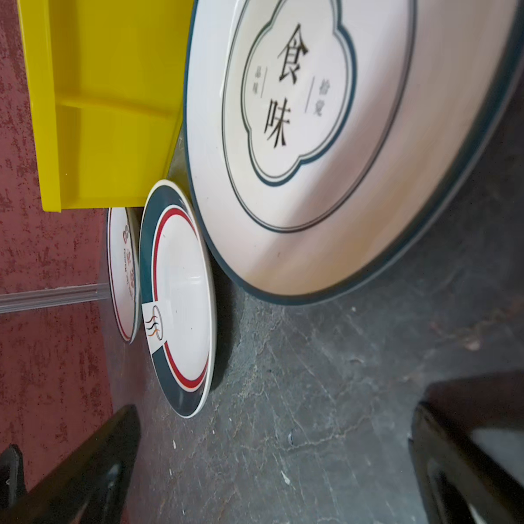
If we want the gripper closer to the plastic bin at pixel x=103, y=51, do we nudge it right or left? left
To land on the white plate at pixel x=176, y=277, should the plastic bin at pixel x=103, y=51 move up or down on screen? down
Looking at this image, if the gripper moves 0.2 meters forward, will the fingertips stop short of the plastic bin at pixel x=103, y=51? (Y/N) N
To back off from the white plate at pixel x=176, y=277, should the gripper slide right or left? right
